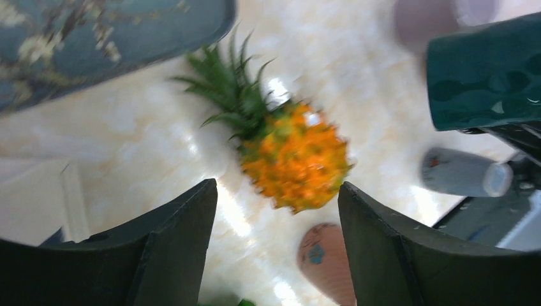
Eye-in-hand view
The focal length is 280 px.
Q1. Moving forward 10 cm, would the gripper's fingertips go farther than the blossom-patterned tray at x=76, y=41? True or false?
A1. false

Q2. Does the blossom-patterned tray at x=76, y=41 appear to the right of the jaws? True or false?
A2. false

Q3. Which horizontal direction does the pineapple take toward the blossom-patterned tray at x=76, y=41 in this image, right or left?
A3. left

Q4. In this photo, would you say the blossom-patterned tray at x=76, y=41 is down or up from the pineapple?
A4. up

